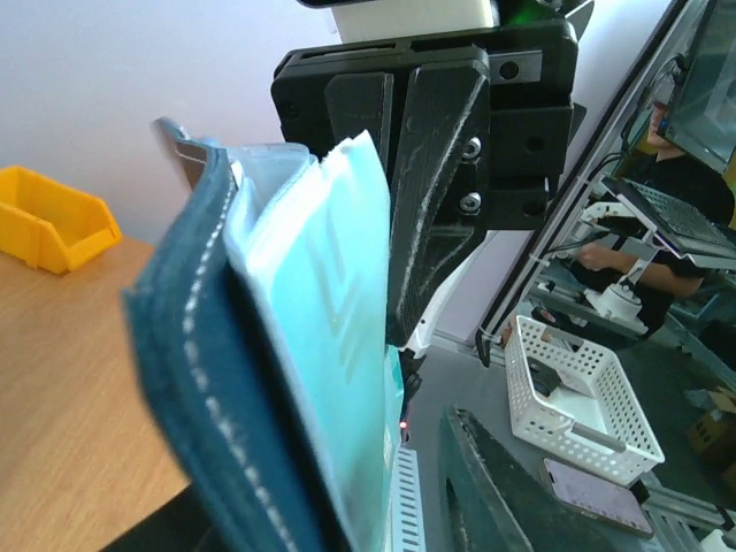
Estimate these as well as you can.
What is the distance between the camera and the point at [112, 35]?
The depth is 681 mm.

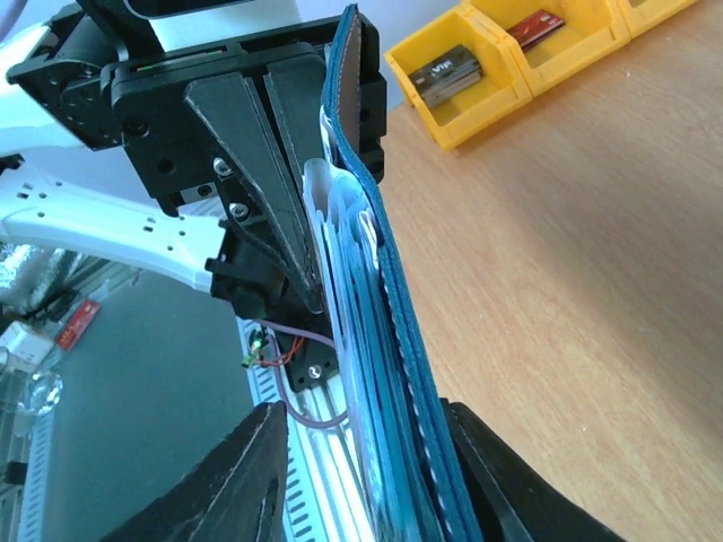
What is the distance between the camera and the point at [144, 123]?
The depth is 148 mm.

